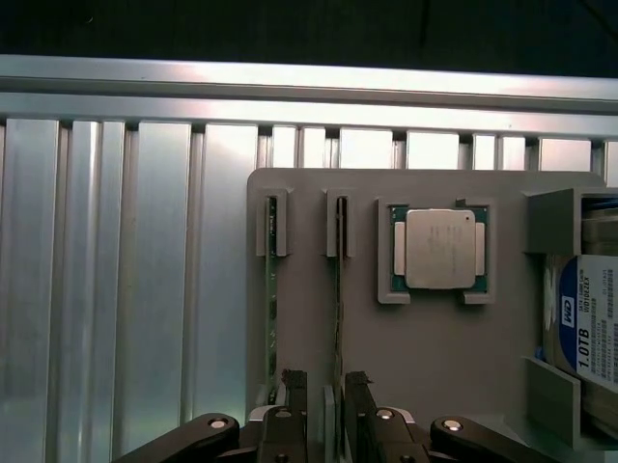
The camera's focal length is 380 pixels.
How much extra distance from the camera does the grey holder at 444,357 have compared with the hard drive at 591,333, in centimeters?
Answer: 4.1
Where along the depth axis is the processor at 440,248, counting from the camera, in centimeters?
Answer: 20.3
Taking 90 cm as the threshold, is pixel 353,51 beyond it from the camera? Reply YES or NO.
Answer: YES
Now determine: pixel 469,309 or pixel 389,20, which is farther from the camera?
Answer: pixel 389,20
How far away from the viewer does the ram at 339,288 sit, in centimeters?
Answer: 20.1
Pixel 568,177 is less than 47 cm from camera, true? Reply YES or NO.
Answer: YES
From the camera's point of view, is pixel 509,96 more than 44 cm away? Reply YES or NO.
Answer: NO
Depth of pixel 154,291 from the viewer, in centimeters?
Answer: 22.3
